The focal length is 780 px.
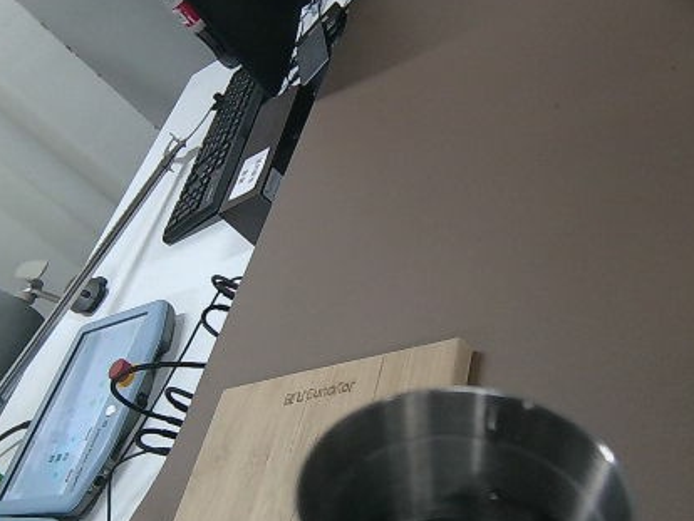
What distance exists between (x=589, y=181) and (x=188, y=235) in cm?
80.0

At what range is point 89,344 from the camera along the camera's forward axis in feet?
3.77

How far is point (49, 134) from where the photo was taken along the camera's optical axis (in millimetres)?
2520

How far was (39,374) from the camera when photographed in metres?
1.25

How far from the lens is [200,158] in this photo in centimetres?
135.3

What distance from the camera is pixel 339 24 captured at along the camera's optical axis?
4.055 feet

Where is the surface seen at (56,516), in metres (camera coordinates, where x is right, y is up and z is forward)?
(-0.338, -0.299, 0.915)

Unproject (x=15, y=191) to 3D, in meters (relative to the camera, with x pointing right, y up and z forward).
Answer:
(-1.086, 0.224, 2.635)

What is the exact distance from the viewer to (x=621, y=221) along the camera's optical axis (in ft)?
1.62

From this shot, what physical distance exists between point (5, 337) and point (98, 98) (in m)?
0.77

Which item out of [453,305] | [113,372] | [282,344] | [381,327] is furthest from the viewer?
[113,372]

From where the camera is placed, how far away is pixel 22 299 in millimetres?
2221

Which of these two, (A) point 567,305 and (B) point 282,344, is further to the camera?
(B) point 282,344

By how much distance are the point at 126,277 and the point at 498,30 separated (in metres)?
0.77

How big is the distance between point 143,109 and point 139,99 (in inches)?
1.22

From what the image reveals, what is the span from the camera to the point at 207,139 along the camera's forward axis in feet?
4.57

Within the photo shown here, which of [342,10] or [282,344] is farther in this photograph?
[342,10]

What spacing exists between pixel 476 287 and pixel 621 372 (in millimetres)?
144

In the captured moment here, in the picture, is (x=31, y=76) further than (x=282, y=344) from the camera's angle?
Yes

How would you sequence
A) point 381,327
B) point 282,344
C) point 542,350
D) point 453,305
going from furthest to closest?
point 282,344 > point 381,327 > point 453,305 > point 542,350

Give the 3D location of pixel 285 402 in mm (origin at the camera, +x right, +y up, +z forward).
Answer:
(-46, -107, 584)

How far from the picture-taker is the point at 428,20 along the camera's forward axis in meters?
0.88

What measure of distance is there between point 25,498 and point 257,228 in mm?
438
